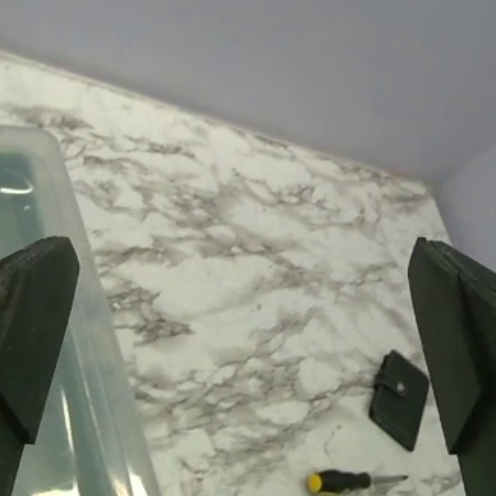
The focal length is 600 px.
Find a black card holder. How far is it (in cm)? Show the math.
Location: (400, 394)
Endpoints: (389, 435), (407, 361)
Span in pixels = √((407 − 389)² + (435 − 361)²) = 76 px
Real span ≈ 10.3 cm
Distance = focal length × real span / span in pixels = 600 × 10.3 / 76 = 81.3 cm
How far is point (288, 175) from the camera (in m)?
0.912
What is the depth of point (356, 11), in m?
0.764
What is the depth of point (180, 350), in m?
0.632
